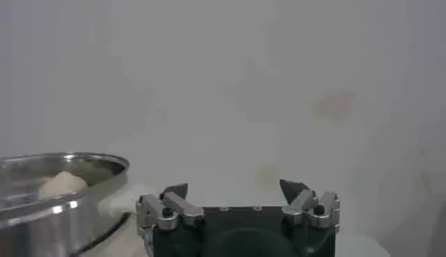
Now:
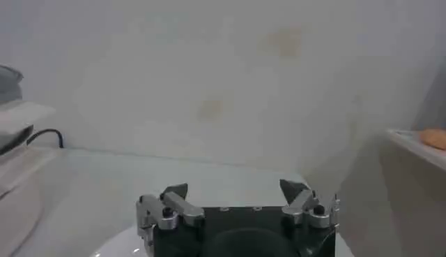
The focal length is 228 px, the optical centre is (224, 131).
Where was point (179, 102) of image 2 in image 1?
[240, 169]
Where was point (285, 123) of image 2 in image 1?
[346, 182]
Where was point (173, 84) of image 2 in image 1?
[234, 153]
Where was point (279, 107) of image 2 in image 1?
[337, 166]
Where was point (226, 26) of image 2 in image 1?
[277, 100]
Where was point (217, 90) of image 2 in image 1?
[275, 156]
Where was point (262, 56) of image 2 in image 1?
[314, 121]
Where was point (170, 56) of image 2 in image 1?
[230, 130]
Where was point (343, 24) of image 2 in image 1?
[388, 84]
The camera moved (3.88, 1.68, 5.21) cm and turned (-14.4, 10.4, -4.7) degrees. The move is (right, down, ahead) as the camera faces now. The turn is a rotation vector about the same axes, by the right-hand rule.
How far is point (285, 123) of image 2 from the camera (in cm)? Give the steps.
Same point in image 1: (346, 182)
Lens distortion: small
With the camera's turn undone = (346, 182) rotated by (14.4, -10.4, 4.7) degrees = (293, 129)
Parallax in x = 293 - 285 = 8 px, too small to triangulate
Depth by eye ~ 58.3 cm
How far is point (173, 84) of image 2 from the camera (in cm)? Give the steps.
Same point in image 1: (234, 153)
Lens distortion: small
With the camera's turn undone = (234, 153) rotated by (14.4, -10.4, 4.7) degrees = (193, 94)
Parallax in x = 193 - 173 = 20 px
Pixels from centre = 193 - 224 = -31 px
Depth = (focal length * move right - pixels from centre * move ahead) / parallax = (228 * 3.88 - (-31) * 5.21) / 20 = (884.64 - (-161.51)) / 20 = 1046.15 / 20 = 52.3 cm
